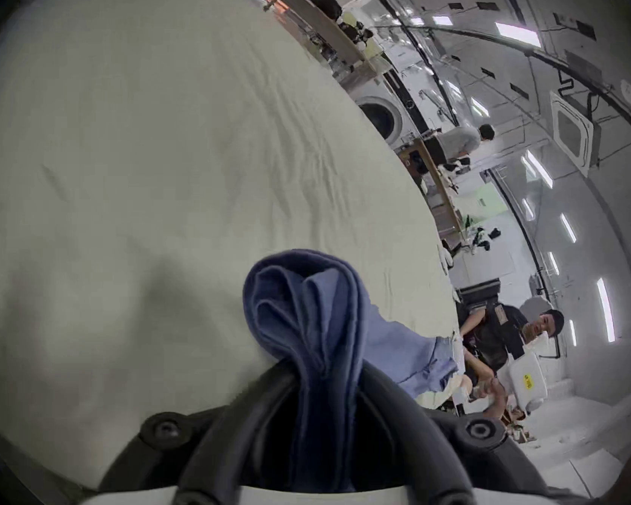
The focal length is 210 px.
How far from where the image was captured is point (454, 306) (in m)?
1.059

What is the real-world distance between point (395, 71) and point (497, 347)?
1.948 meters

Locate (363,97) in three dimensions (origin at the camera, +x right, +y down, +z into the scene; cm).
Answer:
(32.4, -106.9, 120.3)

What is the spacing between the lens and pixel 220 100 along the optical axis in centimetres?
19.4

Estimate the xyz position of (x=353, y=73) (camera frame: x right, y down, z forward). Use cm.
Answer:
(27.6, -133.5, 121.9)

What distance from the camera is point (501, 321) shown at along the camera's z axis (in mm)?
1035

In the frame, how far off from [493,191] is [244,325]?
6412 mm

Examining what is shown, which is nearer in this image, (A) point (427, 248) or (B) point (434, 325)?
(B) point (434, 325)

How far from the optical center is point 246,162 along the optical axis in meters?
0.202

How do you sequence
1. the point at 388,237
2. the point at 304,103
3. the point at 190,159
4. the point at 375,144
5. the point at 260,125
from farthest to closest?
the point at 375,144
the point at 388,237
the point at 304,103
the point at 260,125
the point at 190,159

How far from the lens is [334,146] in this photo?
393mm

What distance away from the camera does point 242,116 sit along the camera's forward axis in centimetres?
21.5

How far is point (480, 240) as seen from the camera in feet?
11.251

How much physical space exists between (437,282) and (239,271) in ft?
2.795

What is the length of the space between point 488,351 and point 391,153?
139.7 cm

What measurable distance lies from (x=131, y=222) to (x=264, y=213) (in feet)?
0.394

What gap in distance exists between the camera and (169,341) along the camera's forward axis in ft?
0.356

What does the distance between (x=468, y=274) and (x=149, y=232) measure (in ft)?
18.464

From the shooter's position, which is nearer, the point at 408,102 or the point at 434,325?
the point at 434,325

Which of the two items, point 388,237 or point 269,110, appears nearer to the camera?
point 269,110

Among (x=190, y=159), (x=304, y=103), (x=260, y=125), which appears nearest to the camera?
(x=190, y=159)

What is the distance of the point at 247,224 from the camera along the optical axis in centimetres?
18.3

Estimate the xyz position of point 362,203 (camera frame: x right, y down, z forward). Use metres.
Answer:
(0.091, -0.095, 0.398)
